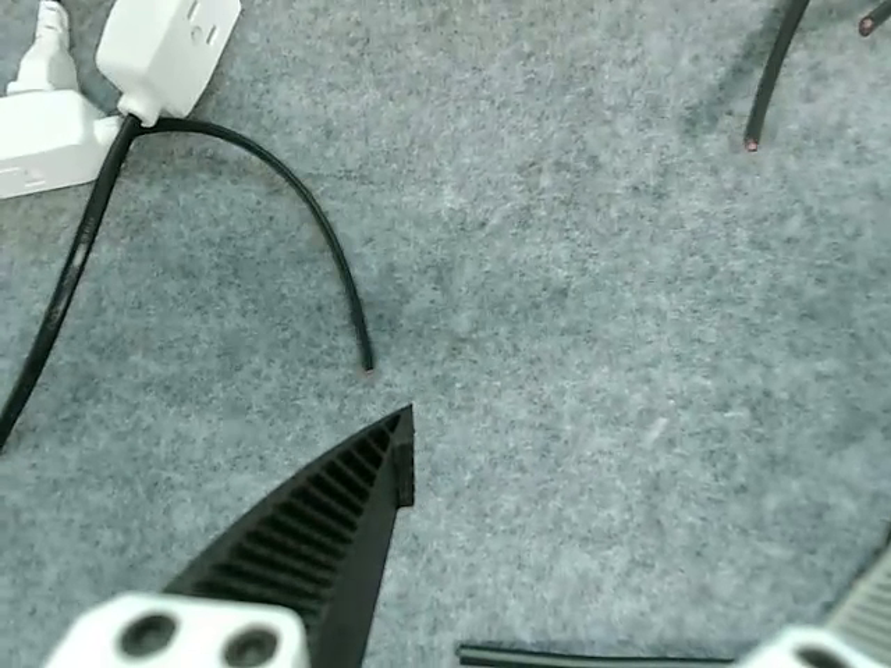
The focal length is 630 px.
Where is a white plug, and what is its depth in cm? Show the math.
Pixel: (162, 48)
Endpoints: (96, 63), (216, 63)
Apparent size = 216 - 96 = 120 px
Real size ≈ 3.6 cm
Depth = focal length * real size / apparent size = 630 * 3.6 / 120 = 18.9 cm
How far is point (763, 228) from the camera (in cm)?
18.1
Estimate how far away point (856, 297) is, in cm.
17.5
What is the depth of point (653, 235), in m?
0.18
